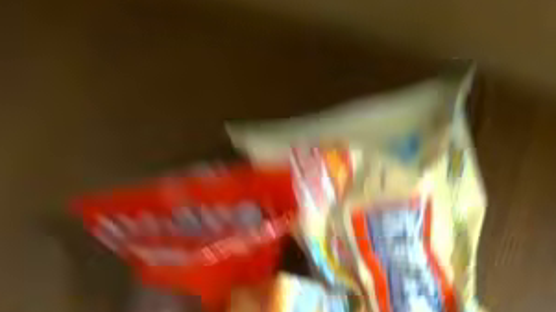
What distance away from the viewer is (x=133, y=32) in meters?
0.42

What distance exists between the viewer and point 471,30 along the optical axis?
1.192ft

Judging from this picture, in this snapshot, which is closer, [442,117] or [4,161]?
[442,117]

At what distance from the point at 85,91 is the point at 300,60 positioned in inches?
5.61

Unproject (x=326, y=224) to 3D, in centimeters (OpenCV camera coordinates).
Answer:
(2.4, 3.4, 29.5)

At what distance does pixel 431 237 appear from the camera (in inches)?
11.11

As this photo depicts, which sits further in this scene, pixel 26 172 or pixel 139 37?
pixel 139 37

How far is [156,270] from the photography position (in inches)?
11.68

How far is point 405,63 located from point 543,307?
16.8cm

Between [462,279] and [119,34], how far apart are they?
28.0 centimetres

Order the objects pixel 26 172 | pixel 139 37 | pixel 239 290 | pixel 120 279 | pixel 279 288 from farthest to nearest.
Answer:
1. pixel 139 37
2. pixel 26 172
3. pixel 120 279
4. pixel 239 290
5. pixel 279 288

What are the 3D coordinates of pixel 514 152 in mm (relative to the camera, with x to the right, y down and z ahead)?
(141, -2, 349)

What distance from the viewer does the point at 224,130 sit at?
37.7cm

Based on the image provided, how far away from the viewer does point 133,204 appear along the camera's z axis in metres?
0.30

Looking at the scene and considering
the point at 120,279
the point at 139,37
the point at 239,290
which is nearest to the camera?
the point at 239,290

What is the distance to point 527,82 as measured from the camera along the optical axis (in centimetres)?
36.8

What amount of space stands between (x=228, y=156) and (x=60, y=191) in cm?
10.5

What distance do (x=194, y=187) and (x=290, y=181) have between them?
4.8 centimetres

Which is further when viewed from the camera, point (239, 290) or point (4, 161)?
point (4, 161)

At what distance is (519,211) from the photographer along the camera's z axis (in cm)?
33.4

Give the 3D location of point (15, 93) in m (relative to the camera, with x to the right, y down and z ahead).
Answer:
(-0.173, -0.042, 0.408)

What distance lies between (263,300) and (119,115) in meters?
0.18

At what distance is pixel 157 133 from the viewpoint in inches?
15.03
